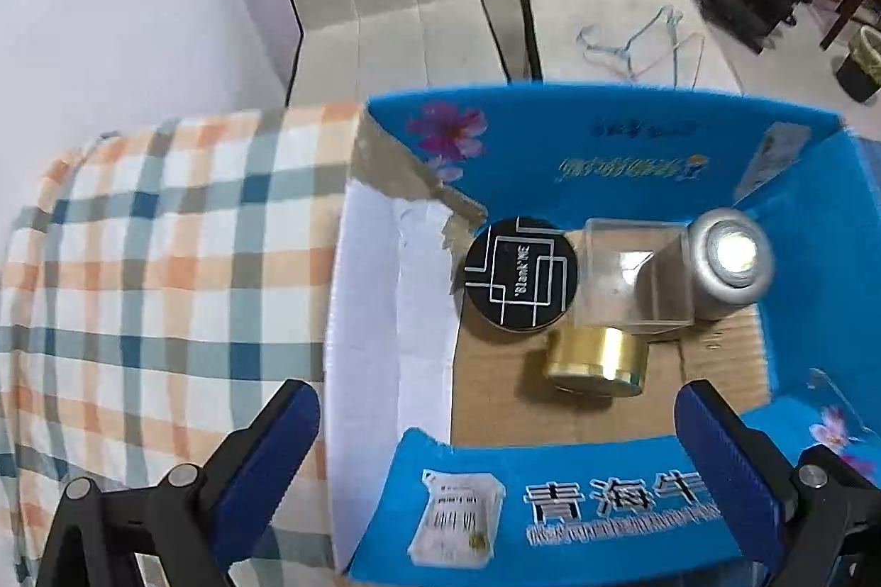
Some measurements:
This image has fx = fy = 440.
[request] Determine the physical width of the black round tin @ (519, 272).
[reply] around 2.9 inches
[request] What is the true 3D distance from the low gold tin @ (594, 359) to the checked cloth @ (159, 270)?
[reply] around 14.9 inches
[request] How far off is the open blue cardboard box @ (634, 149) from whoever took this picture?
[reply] around 10.8 inches
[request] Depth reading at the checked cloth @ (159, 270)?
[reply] around 12.5 inches
